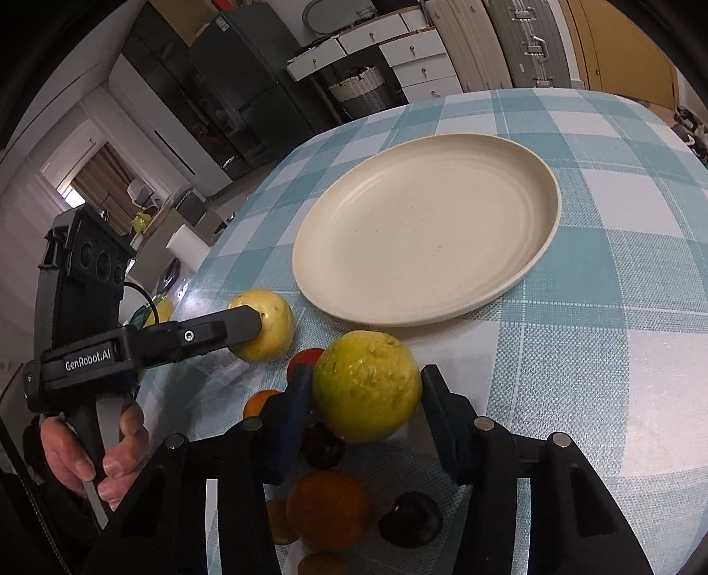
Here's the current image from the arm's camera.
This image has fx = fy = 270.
Input: Give a pixel on a plate, and its distance along the optical axis in cm.
Output: (425, 230), 19.3 centimeters
